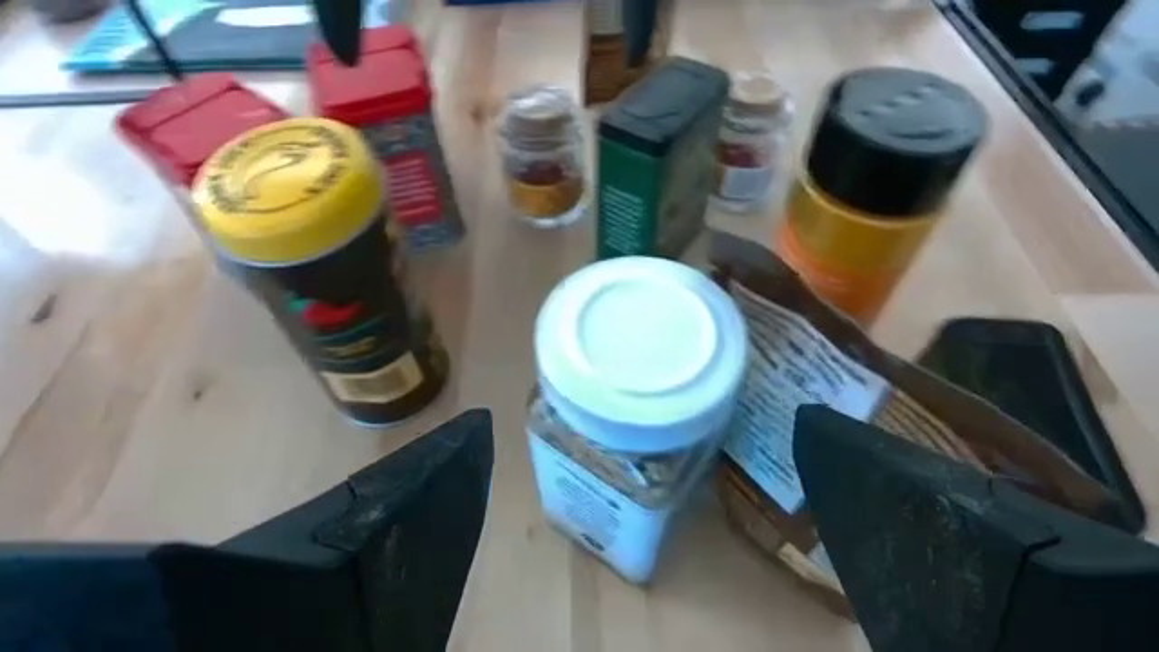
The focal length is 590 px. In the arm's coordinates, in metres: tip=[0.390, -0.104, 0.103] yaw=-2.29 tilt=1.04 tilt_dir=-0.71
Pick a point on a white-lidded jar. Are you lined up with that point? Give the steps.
White-lidded jar: at (632, 408)
Where the gripper would land if lowered vertically: (635, 463)
Offset right in the image ~ -0.001 m
Offset up in the image ~ 0.006 m
Image right, in the arm's axes = (cos(yaw), sin(yaw)) = (cos(-2.29), sin(-2.29)) = (-0.659, -0.752)
Image up, in the arm's axes = (-sin(yaw), cos(yaw)) = (0.752, -0.659)
Move = offset right * image right + offset up * image up = -0.001 * (-0.659, -0.752) + 0.006 * (0.752, -0.659) = (0.005, -0.003) m
Goal = tip + move = (0.390, -0.104) + (0.005, -0.003) = (0.395, -0.107) m
Distance to move = sqrt(0.005**2 + (-0.003)**2) = 0.006 m
Lined up (within 0.02 m)? 0.006 < 0.02, so yes
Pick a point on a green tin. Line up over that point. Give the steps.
Green tin: at (656, 154)
Where the gripper would land if lowered vertically: (635, 463)
Offset right in the image ~ 0.015 m
Offset up in the image ~ 0.127 m
Image right, in the arm's axes = (cos(yaw), sin(yaw)) = (cos(-2.29), sin(-2.29)) = (-0.659, -0.752)
Image up, in the arm's axes = (-sin(yaw), cos(yaw)) = (0.752, -0.659)
Move = offset right * image right + offset up * image up = 0.015 * (-0.659, -0.752) + 0.127 * (0.752, -0.659) = (0.086, -0.095) m
Goal = tip + move = (0.390, -0.104) + (0.086, -0.095) = (0.476, -0.199) m
Distance to move = sqrt(0.086**2 + (-0.095)**2) = 0.128 m
Lined up before the move (within 0.02 m)? 0.128 >= 0.02, so no
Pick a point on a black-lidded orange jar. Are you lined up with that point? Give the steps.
Black-lidded orange jar: at (877, 172)
Where the gripper would land if lowered vertically: (635, 463)
Offset right in the image ~ 0.071 m
Offset up in the image ~ 0.081 m
Image right, in the arm's axes = (cos(yaw), sin(yaw)) = (cos(-2.29), sin(-2.29)) = (-0.659, -0.752)
Image up, in the arm's axes = (-sin(yaw), cos(yaw)) = (0.752, -0.659)
Move = offset right * image right + offset up * image up = 0.071 * (-0.659, -0.752) + 0.081 * (0.752, -0.659) = (0.014, -0.107) m
Goal = tip + move = (0.390, -0.104) + (0.014, -0.107) = (0.404, -0.211) m
Distance to move = sqrt(0.014**2 + (-0.107)**2) = 0.108 m
Lined up (within 0.02 m)? 0.108 >= 0.02, so no
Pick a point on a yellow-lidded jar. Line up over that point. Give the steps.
Yellow-lidded jar: at (319, 254)
Where the gripper would land if lowered vertically: (635, 463)
Offset right in the image ~ -0.080 m
Offset up in the image ~ 0.060 m
Image right, in the arm's axes = (cos(yaw), sin(yaw)) = (cos(-2.29), sin(-2.29)) = (-0.659, -0.752)
Image up, in the arm's axes = (-sin(yaw), cos(yaw)) = (0.752, -0.659)
Move = offset right * image right + offset up * image up = -0.080 * (-0.659, -0.752) + 0.060 * (0.752, -0.659) = (0.098, 0.021) m
Goal = tip + move = (0.390, -0.104) + (0.098, 0.021) = (0.488, -0.083) m
Distance to move = sqrt(0.098**2 + 0.021**2) = 0.100 m
Lined up before the move (within 0.02 m)? 0.100 >= 0.02, so no
